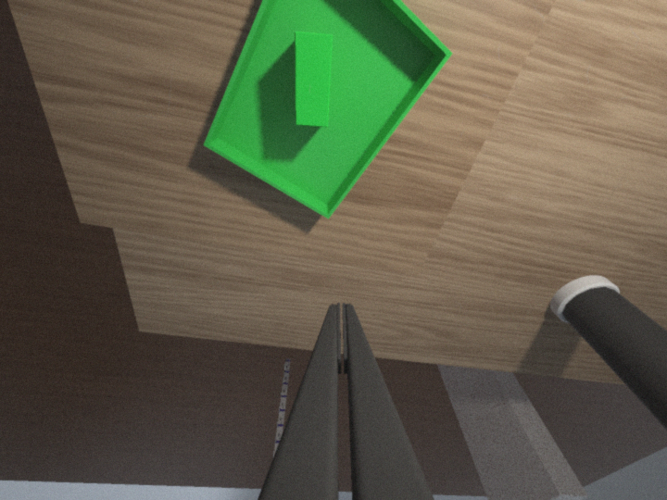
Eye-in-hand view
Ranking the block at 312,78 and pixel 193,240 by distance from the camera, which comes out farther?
pixel 193,240
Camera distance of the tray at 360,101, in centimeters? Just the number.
28.0
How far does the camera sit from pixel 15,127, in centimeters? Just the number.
108.1
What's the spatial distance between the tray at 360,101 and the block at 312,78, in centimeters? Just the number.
6.8
